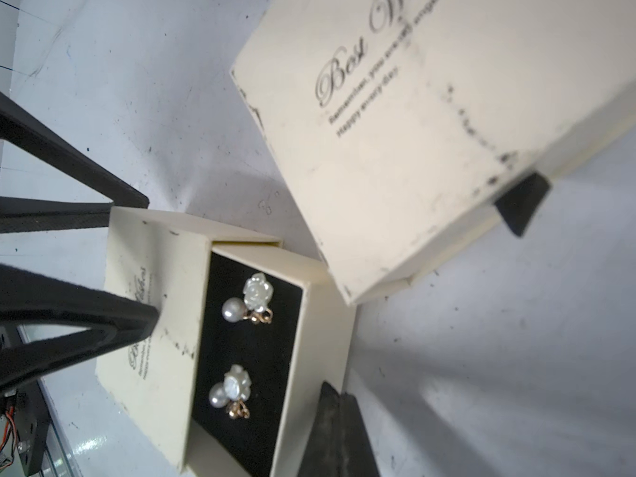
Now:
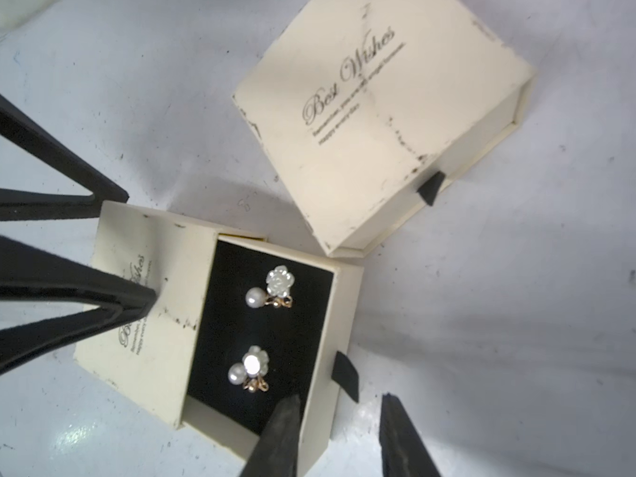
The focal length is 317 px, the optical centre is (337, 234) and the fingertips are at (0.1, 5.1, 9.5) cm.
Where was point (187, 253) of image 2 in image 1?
[183, 265]
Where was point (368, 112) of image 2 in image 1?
[412, 79]
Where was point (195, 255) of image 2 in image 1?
[190, 268]
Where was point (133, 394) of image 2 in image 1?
[142, 424]
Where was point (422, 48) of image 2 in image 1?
out of view
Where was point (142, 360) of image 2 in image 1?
[148, 386]
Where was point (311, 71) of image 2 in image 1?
[328, 21]
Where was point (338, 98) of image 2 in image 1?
[366, 61]
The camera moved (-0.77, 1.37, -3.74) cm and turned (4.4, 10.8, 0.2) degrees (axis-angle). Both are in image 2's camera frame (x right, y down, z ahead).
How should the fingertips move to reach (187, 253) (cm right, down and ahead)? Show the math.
In image 1: (183, 265)
Lens distortion: small
Corrected for the turn = (183, 265) rotated by (-4.4, -10.8, -0.2) degrees = (98, 296)
Disparity in x = 98 - 187 = -89 px
Pixels from centre = 98 - 337 = -239 px
Depth = (focal length * move right - pixels from centre * move ahead) / disparity = (317 * (-0.77) - (-239) * (-3.74)) / (-89) = (-244.09 - 893.86) / (-89) = -1137.95 / (-89) = 12.8 cm
Right of the camera = (x - centre x) * depth / focal length = (187 - 337) * 12.8 / 317 = -6.1 cm
Down from the camera = (y - centre y) * depth / focal length = (253 - 234) * 12.8 / 317 = 0.8 cm
Offset = (right, down, depth) - fingertips = (-6.1, 0.8, 12.8) - (0.1, 5.1, 9.5) = (-6.2, -4.3, 3.3) cm
Between the fingers? no
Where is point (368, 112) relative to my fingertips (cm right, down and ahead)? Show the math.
In image 1: (412, 79)
Lens distortion: small
Corrected for the turn = (412, 79) rotated by (-4.4, -10.8, -0.2) degrees = (349, 111)
Disparity in x = 349 - 368 = -19 px
Pixels from centre = 349 - 337 = 12 px
Depth = (focal length * move right - pixels from centre * move ahead) / disparity = (317 * (-0.77) - 12 * (-3.74)) / (-19) = (-244.09 - (-44.88)) / (-19) = -199.21 / (-19) = 10.5 cm
Right of the camera ≈ 1.0 cm
Down from the camera ≈ -3.8 cm
Offset = (right, down, depth) - fingertips = (1.0, -3.8, 10.5) - (0.1, 5.1, 9.5) = (0.9, -8.9, 1.0) cm
Between the fingers? no
